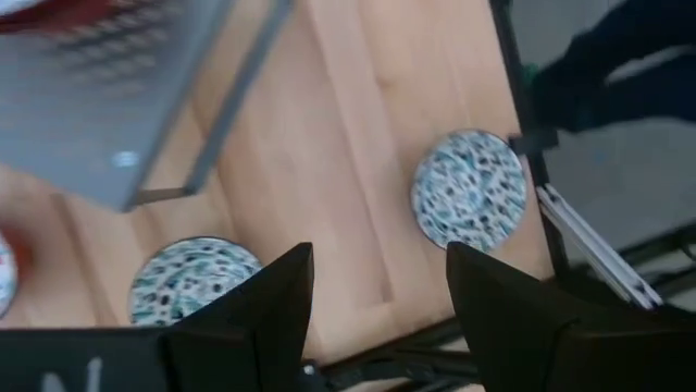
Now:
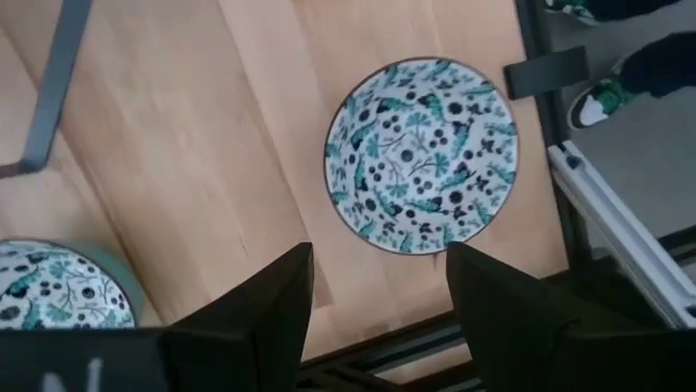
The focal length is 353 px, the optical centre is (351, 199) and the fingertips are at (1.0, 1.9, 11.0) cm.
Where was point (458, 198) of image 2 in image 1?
[486, 219]
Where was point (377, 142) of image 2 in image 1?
[432, 181]
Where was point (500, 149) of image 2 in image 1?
[514, 187]
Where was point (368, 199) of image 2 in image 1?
[427, 220]
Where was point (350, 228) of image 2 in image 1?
[427, 237]
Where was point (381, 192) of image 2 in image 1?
[434, 215]
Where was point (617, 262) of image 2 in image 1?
[588, 265]
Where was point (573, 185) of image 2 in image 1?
[555, 213]
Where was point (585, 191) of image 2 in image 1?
[563, 216]
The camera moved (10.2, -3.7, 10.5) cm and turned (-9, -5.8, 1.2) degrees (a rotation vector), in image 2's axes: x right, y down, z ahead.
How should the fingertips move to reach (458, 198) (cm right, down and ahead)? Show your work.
In image 1: (486, 219)
Lens distortion: small
Without the rotation = (486, 219) rotated by (9, 5.8, -1.2) degrees = (529, 160)
Parallax in x = 529 − 458 = 71 px
Pixels from centre = 529 − 351 = 178 px
Depth = (focal length × move right − pixels from centre × move ahead) ÷ parallax = (353 × 10.2 − 178 × 10.5) ÷ 71 = (3600.6 − 1869) ÷ 71 = 1731.6 ÷ 71 = 24.4 cm
Right of the camera = (x − centre x) × depth ÷ focal length = (458 − 351) × 24.4 ÷ 353 = 7.4 cm
Down from the camera = (y − centre y) × depth ÷ focal length = (198 − 199) × 24.4 ÷ 353 = -0.1 cm
From the fingertips = (right, down, depth) − fingertips = (7.4, -0.1, 24.4) − (1.0, 1.9, 11.0) = (6.4, -2.0, 13.4) cm
Is that point where the fingertips would close? no
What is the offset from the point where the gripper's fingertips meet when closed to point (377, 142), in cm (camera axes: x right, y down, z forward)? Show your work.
In image 1: (432, 181)
Lens distortion: small
Without the rotation = (432, 181) rotated by (9, 5.8, -1.2) degrees = (472, 121)
Parallax in x = 472 − 377 = 95 px
Pixels from centre = 472 − 351 = 121 px
Depth = (focal length × move right − pixels from centre × move ahead) ÷ parallax = (353 × 10.2 − 121 × 10.5) ÷ 95 = (3600.6 − 1270.5) ÷ 95 = 2330.1 ÷ 95 = 24.5 cm
Right of the camera = (x − centre x) × depth ÷ focal length = (377 − 351) × 24.5 ÷ 353 = 1.8 cm
Down from the camera = (y − centre y) × depth ÷ focal length = (142 − 199) × 24.5 ÷ 353 = -4.0 cm
From the fingertips = (right, down, depth) − fingertips = (1.8, -4.0, 24.5) − (1.0, 1.9, 11.0) = (0.8, -5.9, 13.5) cm
Is that point where the fingertips would close? no
